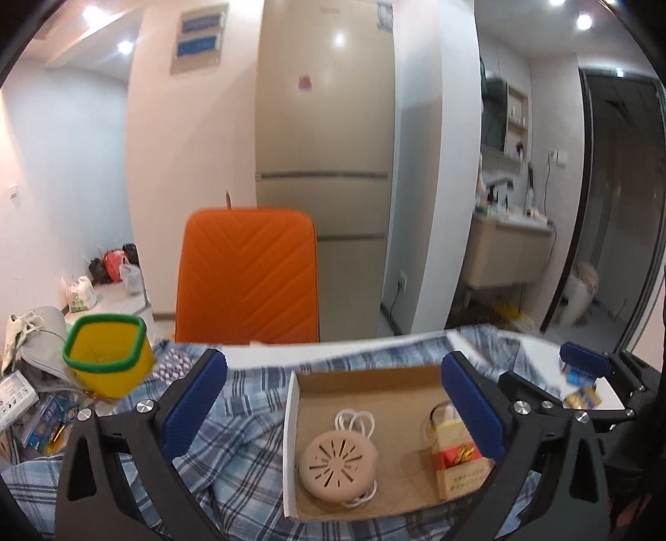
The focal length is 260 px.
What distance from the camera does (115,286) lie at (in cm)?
190.5

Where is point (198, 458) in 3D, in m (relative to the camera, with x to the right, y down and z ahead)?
(-0.139, 0.189, 0.190)

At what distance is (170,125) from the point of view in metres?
1.046

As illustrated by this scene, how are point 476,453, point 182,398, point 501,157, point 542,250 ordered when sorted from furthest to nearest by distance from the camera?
1. point 501,157
2. point 542,250
3. point 476,453
4. point 182,398

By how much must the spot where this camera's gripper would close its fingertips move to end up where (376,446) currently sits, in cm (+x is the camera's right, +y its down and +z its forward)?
(5.1, 15.8, 11.2)

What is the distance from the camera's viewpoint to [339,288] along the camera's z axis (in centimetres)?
108.6

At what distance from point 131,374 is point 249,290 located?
358 mm

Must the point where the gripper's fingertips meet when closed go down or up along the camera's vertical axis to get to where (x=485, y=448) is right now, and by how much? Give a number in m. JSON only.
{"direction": "down", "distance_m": 0.023}

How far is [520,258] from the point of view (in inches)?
50.32

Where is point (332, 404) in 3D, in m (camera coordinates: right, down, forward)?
(0.001, 0.160, 0.296)

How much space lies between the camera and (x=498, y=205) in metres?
1.510

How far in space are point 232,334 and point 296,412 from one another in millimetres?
387

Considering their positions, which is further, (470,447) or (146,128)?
(146,128)

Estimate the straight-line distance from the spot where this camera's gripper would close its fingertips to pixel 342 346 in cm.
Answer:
29.3

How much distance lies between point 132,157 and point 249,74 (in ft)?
2.778

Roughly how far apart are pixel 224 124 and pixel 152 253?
91.9 cm

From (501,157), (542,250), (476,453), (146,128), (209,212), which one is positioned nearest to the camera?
(476,453)

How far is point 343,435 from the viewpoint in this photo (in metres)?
0.223

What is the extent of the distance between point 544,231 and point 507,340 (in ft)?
4.663

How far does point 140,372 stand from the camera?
0.244 meters

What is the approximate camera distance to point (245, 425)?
0.249 m

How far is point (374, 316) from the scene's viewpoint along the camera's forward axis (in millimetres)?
1195

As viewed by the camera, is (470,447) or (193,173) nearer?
(470,447)

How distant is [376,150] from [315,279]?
61.0 cm

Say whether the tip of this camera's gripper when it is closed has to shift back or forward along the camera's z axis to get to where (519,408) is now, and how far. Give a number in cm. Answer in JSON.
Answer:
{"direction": "back", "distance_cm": 7.3}

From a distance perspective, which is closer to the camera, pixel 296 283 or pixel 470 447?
pixel 470 447

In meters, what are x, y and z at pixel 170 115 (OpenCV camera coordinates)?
(-0.915, -0.921, 1.020)
